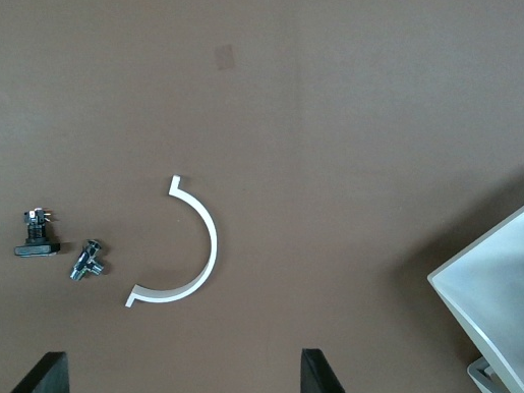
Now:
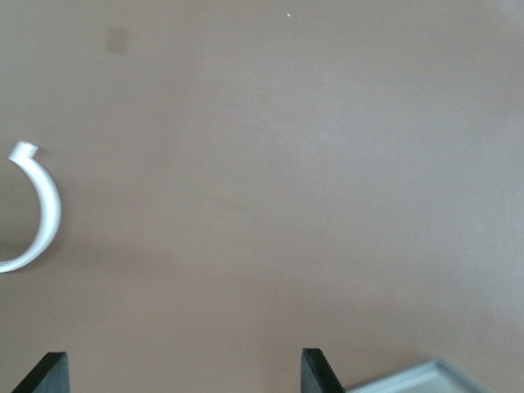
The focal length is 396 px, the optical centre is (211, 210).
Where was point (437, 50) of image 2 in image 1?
out of view
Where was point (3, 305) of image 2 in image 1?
[192, 324]
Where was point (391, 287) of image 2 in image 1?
out of view
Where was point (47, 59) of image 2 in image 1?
[170, 97]
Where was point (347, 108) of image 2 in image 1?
[459, 41]
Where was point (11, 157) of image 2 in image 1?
[164, 192]
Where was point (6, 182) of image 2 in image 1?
[166, 216]
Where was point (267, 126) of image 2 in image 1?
[384, 87]
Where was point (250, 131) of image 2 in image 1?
[370, 97]
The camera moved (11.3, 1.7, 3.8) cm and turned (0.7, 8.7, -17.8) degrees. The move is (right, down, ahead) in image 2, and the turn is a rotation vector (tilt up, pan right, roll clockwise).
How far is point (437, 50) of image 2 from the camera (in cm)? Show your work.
Same point in image 1: out of view, so can't triangulate
Estimated depth ~ 51.0 cm
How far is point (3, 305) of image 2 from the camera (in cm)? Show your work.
Same point in image 1: (192, 324)
Lens distortion: small
With the camera's turn undone = (192, 324) rotated by (-0.7, -8.7, 17.8) degrees = (96, 311)
Parallax in x = 96 - 3 = 93 px
Pixels from centre = 96 - 211 = -115 px
Depth = (focal length * move right - pixels from centre * move ahead) / parallax = (396 * 11.3 - (-115) * 3.8) / 93 = (4474.8 - (-437)) / 93 = 4911.8 / 93 = 52.8 cm
